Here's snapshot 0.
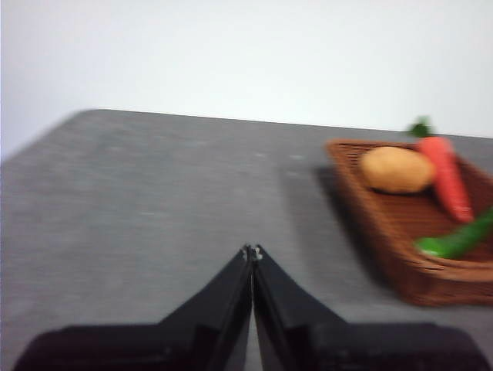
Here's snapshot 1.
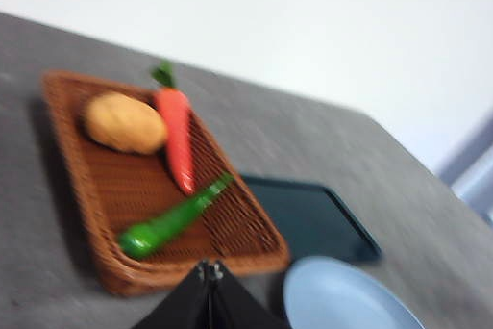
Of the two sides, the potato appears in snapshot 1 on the left.
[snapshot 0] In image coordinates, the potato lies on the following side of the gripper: right.
